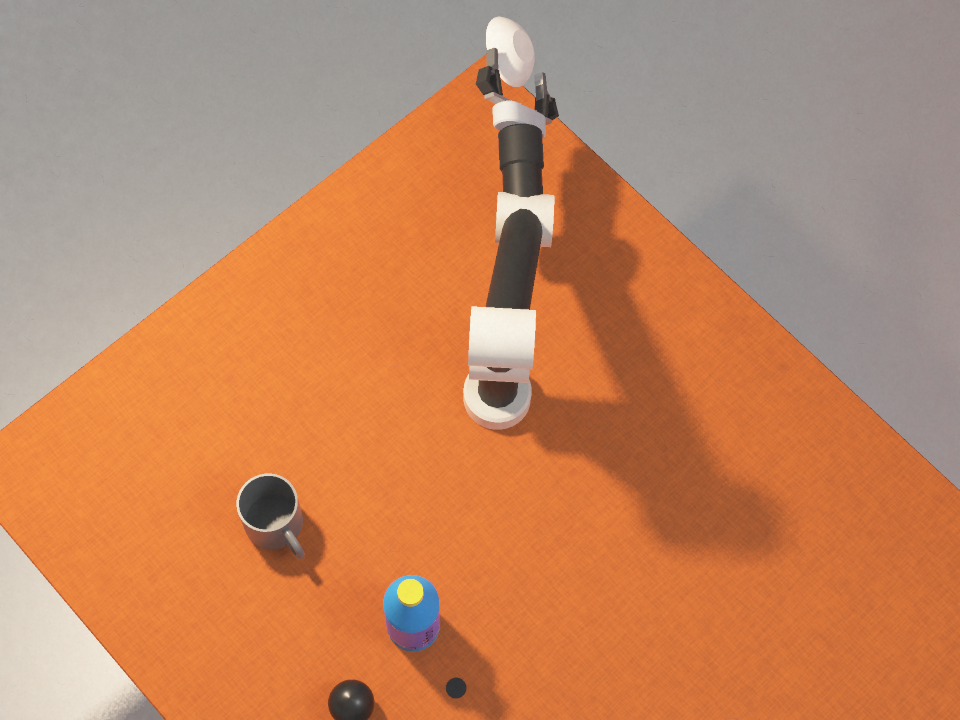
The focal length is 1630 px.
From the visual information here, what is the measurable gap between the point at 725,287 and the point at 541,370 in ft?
0.933

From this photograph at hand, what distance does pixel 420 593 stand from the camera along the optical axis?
1.903 m

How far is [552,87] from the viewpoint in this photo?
3.436 m

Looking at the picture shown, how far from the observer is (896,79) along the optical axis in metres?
3.458

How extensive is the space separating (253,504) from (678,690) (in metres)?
0.590

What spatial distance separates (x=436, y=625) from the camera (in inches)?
78.51

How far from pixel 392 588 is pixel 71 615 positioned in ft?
4.048

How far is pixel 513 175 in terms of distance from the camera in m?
2.138

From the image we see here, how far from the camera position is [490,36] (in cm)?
217.8

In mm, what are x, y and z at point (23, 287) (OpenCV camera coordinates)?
(-905, -144, 3236)

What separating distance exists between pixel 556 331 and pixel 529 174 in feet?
0.732

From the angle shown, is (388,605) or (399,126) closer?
(388,605)

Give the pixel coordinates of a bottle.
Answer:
(412, 613)

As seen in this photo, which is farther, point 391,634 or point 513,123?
point 513,123

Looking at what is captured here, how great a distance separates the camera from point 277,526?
2100 millimetres

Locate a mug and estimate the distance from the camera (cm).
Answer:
(271, 513), 210.6 cm

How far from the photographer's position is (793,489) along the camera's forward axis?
2135 millimetres

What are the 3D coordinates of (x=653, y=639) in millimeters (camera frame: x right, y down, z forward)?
(218, 352, 2055)

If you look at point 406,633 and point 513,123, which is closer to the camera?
point 406,633
